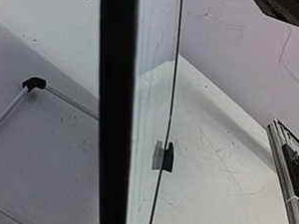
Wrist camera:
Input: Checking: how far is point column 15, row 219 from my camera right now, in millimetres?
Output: Maybe 210 mm.
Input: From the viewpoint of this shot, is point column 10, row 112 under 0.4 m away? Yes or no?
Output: yes
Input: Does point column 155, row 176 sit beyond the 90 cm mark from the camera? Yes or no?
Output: no
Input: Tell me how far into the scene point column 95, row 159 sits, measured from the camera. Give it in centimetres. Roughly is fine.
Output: Looks like 31 cm.
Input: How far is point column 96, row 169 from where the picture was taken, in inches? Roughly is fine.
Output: The camera is 12 in from point column 96, row 169.
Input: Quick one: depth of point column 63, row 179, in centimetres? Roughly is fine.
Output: 27 cm from the camera.
